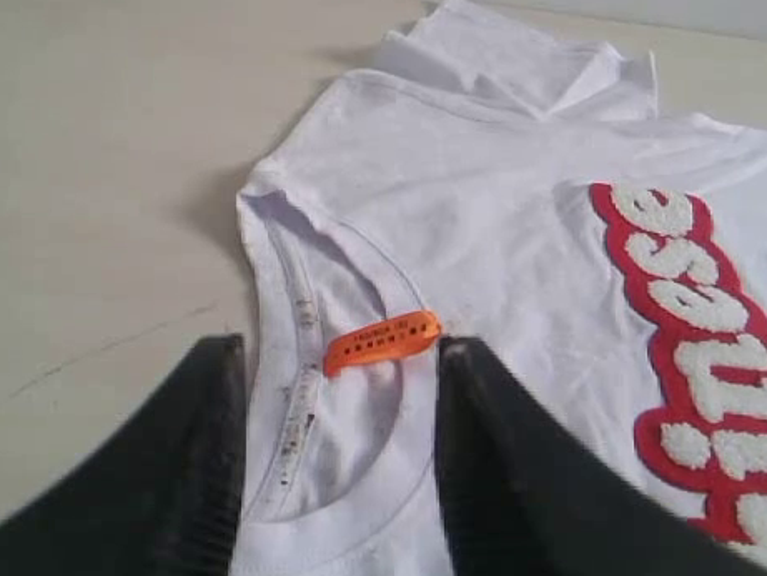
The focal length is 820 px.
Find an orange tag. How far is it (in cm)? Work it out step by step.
Position in the image: (383, 342)
Endpoints: (323, 361), (441, 324)
Size in pixels = √((441 − 323)² + (361 − 324)²) = 124 px
Real size ≈ 5.1 cm
Distance = focal length × real size ÷ size in pixels = 820 × 5.1 ÷ 124 = 33.7 cm
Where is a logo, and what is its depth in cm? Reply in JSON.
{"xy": [732, 363], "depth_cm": 37.0}
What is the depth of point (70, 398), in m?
0.314
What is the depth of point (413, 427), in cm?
32.1
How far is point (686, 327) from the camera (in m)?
0.385
